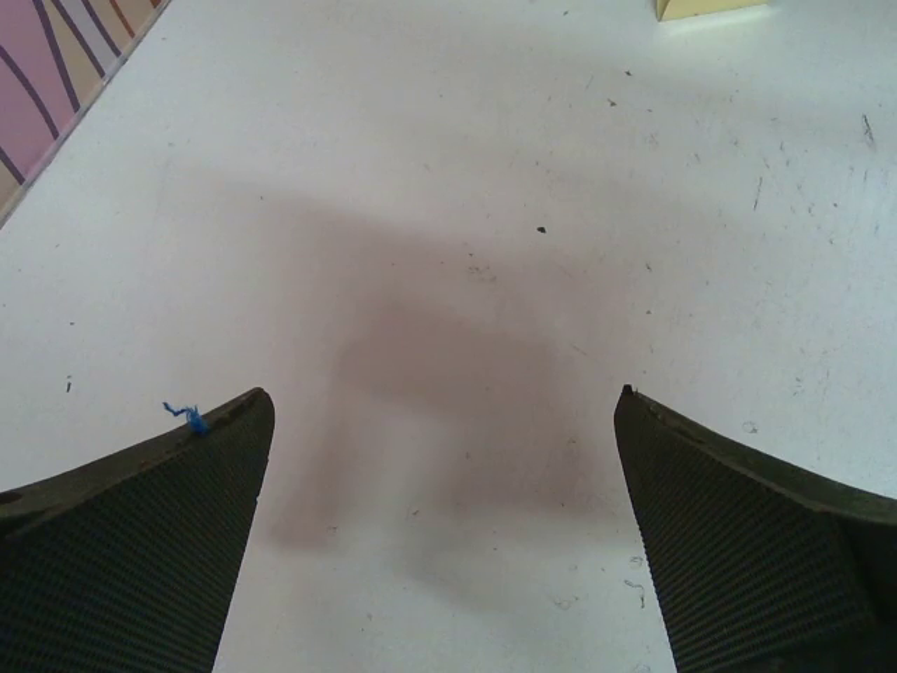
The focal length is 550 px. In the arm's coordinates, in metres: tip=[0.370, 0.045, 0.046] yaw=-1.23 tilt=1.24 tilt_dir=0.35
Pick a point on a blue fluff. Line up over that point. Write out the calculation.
Blue fluff: at (198, 428)
Spot straight below the gripper: (445, 429)
Error right in the picture ≈ -0.050 m
Error up in the picture ≈ -0.014 m
Picture right, in the arm's axes = (cos(yaw), sin(yaw)) = (cos(-1.23), sin(-1.23)) = (0.334, -0.942)
Picture up, in the arm's axes = (-sin(yaw), cos(yaw)) = (0.942, 0.334)
Move = error right × picture right + error up × picture up = -0.050 × (0.334, -0.942) + (-0.014) × (0.942, 0.334) = (-0.030, 0.042) m
Goal = tip + move = (0.370, 0.045) + (-0.030, 0.042) = (0.340, 0.087) m
Distance to move = √((-0.030)² + 0.042²) = 0.052 m
Lined up already (within 0.02 m)? 0.052 ≥ 0.02, so no
